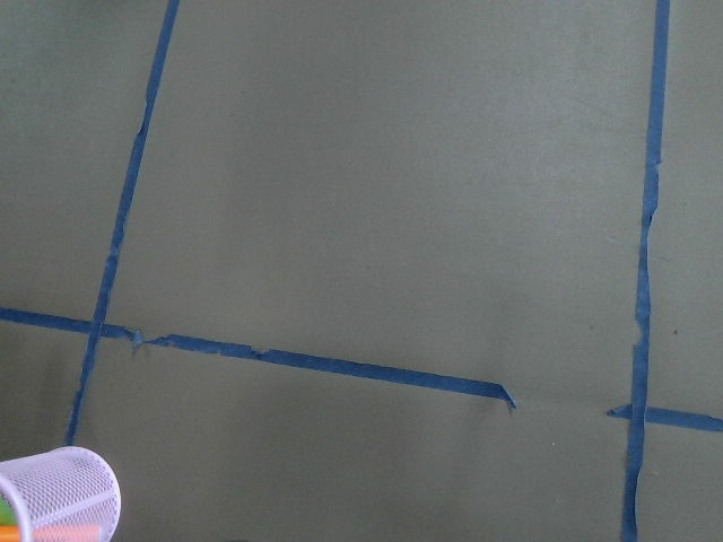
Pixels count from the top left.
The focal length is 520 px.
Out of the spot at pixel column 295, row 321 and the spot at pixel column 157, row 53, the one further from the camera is the spot at pixel column 157, row 53.
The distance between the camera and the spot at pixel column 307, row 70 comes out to 42.8cm.
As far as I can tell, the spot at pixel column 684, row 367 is 35.4cm from the camera.
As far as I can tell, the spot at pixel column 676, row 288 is 36.4cm from the camera.
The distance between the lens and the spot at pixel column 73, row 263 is 41.8cm.
